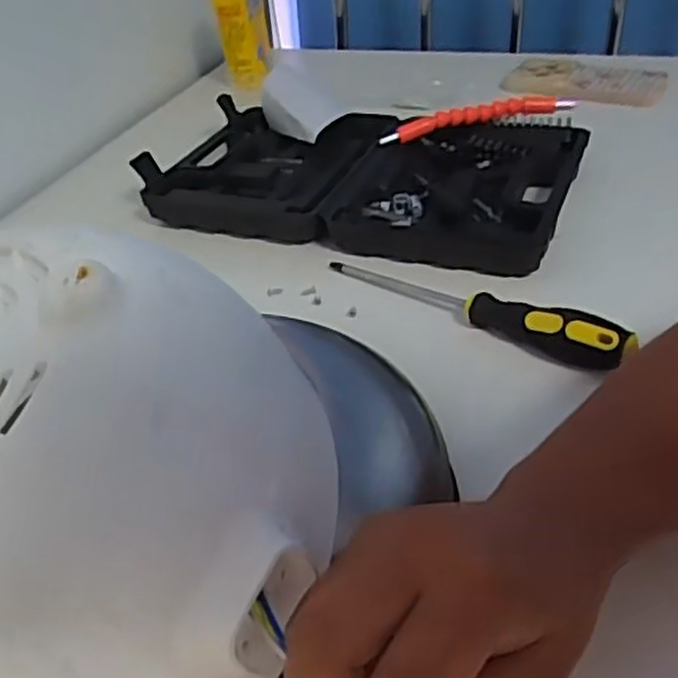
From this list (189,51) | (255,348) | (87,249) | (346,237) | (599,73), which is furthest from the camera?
(189,51)

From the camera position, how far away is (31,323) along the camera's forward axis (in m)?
0.23

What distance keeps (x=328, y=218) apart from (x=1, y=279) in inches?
13.23

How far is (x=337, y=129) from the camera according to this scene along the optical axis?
0.72 metres

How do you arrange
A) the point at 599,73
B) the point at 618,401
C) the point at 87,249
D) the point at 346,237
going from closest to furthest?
the point at 87,249 → the point at 618,401 → the point at 346,237 → the point at 599,73

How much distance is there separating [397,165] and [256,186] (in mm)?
126

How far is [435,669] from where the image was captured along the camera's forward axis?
0.18 metres

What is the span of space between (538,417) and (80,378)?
31.6cm

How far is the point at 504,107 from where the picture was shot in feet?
2.21

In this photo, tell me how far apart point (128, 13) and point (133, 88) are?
0.11 meters

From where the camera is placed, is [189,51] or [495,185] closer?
[495,185]

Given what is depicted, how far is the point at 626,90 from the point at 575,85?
53mm

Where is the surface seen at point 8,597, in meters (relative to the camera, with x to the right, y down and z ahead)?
(-0.090, 0.070, 0.193)

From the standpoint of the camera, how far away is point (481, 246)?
21.83 inches

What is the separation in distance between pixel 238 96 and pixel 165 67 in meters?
0.12

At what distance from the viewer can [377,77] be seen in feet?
2.90

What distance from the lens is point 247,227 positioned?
0.60m

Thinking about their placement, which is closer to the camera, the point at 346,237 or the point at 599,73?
the point at 346,237

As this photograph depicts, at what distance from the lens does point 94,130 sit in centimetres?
102.4

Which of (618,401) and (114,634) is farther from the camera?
(618,401)

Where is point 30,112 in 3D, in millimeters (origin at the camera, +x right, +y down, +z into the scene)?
(-407, -297, 962)

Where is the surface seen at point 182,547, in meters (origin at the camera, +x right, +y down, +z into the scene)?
(-0.046, 0.061, 0.212)

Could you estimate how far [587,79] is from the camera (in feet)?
2.66
